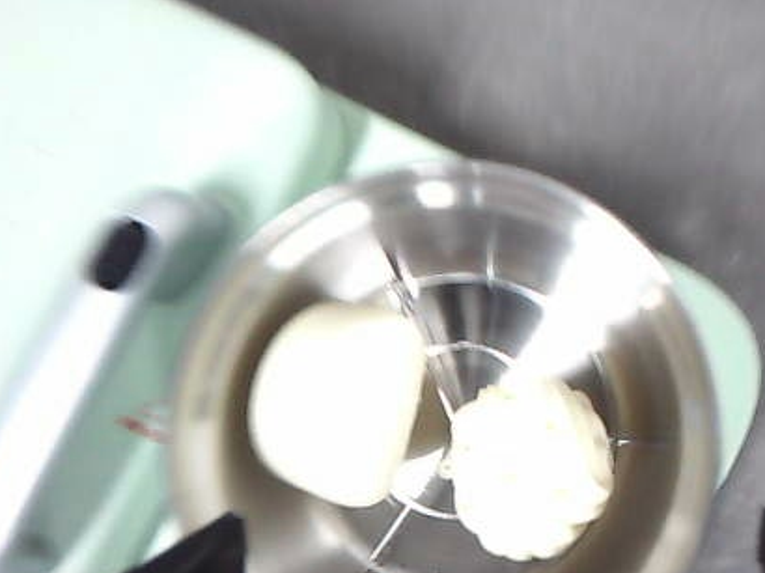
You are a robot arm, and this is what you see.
end effector lateral offset to the steamer: Left: 1.8 centimeters.
forward gap from the gripper tips along the approach axis to the smooth cream roll: 12.6 centimeters.
jaw tip to the pleated round bun distance: 12.7 centimeters.
required lateral move for the smooth cream roll: Left.
